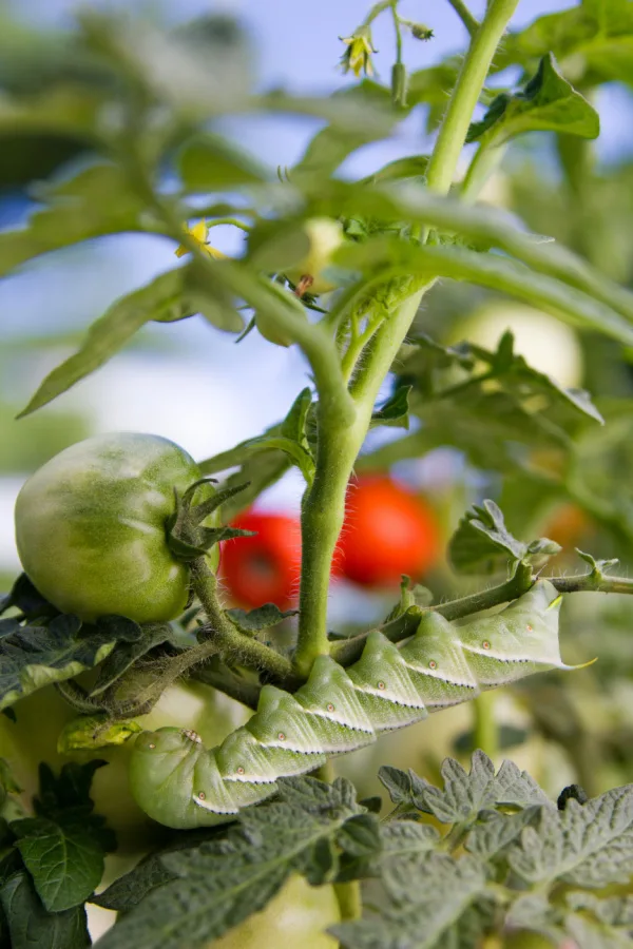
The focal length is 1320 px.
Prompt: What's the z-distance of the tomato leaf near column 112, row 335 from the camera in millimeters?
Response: 244 millimetres

